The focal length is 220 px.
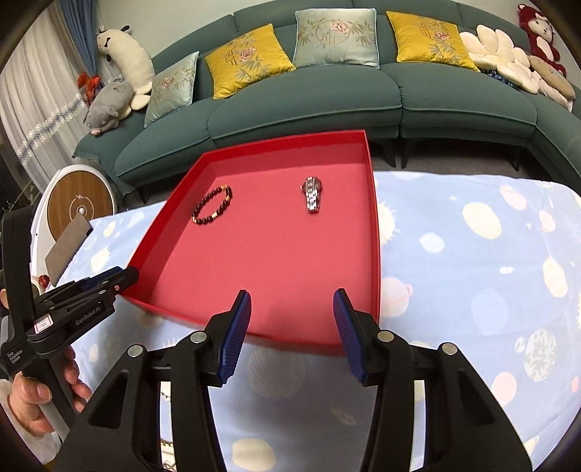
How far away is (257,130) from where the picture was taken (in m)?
0.71

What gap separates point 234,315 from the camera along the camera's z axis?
0.309 feet

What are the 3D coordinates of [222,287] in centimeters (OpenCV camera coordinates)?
(-6.7, 5.0, 20.8)

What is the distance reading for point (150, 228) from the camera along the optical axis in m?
0.22

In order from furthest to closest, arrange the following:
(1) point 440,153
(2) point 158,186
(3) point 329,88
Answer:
(2) point 158,186 > (1) point 440,153 > (3) point 329,88

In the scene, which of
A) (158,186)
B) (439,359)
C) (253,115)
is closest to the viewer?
(439,359)

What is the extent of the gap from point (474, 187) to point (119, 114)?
1551mm

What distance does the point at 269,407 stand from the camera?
0.418 ft

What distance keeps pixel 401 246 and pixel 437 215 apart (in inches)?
2.34

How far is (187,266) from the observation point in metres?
0.23

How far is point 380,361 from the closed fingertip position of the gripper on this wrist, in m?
0.07

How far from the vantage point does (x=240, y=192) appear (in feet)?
0.97

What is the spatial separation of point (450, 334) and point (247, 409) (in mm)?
163

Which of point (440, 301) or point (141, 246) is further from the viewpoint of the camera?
point (141, 246)

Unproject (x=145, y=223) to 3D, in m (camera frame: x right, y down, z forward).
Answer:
(-0.249, -0.021, 0.325)

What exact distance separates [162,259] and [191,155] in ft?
2.39

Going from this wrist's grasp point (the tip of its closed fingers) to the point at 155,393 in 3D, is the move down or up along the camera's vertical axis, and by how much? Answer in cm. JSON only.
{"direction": "down", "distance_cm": 2.2}

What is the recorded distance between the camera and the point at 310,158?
0.29m

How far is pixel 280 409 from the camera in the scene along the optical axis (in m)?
0.12

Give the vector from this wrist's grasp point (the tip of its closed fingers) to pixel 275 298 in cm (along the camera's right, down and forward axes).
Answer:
(-1.5, 1.7, 5.8)

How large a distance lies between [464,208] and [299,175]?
20.9 cm

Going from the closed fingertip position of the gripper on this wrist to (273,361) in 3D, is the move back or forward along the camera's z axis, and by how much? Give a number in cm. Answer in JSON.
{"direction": "forward", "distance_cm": 2.2}

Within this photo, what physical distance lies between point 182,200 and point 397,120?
0.71 m

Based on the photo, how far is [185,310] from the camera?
19.9 centimetres

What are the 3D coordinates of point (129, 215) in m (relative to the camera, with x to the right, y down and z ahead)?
(-0.323, -0.041, 0.363)

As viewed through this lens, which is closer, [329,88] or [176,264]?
[176,264]

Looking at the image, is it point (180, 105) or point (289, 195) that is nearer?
point (289, 195)
